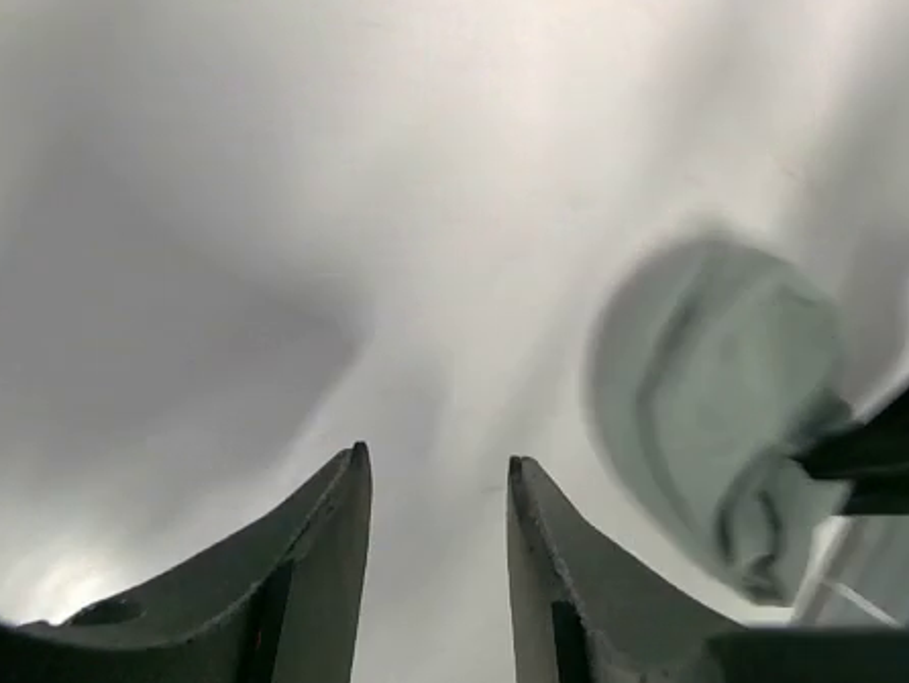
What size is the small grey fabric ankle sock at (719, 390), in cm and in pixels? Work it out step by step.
Real span: about 11.1 cm
Opposite edges: (719, 239), (719, 575)
Span in pixels = 575 - 239 = 336 px
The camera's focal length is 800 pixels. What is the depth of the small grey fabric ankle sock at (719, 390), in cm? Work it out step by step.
Depth = focal length * real span / span in pixels = 800 * 11.1 / 336 = 26.4 cm
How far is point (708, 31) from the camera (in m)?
0.23
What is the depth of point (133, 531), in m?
0.17
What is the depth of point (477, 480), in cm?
21.8
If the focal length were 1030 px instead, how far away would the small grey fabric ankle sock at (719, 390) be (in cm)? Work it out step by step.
Depth = focal length * real span / span in pixels = 1030 * 11.1 / 336 = 34.0 cm
